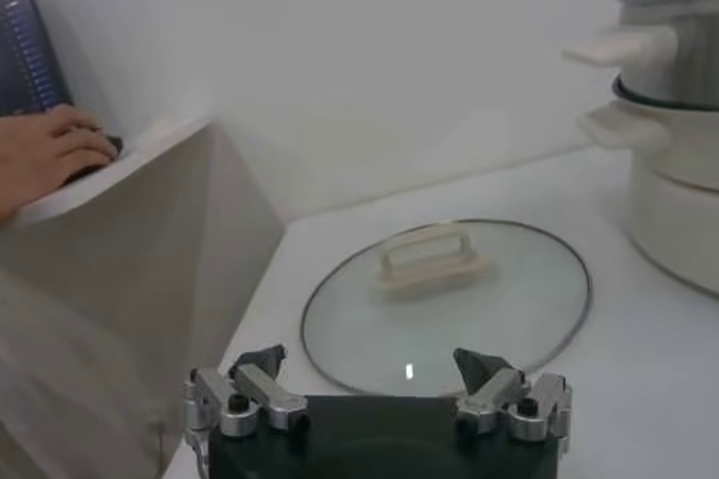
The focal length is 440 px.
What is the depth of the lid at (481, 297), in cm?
40.7
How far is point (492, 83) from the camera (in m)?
0.605
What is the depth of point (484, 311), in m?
0.390
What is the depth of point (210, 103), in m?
0.659
